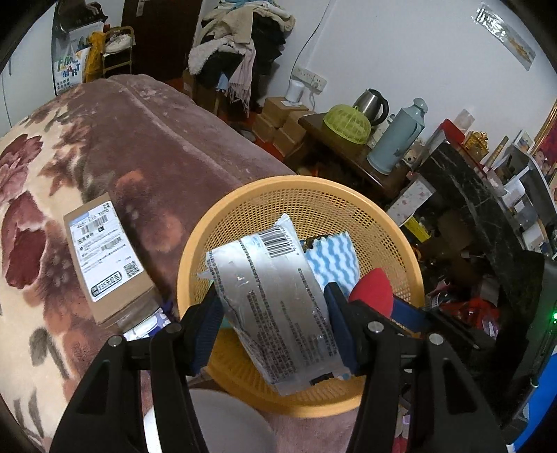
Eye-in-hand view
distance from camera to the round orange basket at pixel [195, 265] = 7.8in
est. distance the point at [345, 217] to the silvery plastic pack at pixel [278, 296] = 8.6in
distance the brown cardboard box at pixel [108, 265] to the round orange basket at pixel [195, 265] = 4.4in
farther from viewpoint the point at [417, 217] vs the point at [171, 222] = the point at [417, 217]
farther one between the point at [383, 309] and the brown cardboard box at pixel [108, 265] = the brown cardboard box at pixel [108, 265]
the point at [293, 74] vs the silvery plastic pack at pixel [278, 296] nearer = the silvery plastic pack at pixel [278, 296]
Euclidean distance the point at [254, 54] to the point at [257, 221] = 48.4in
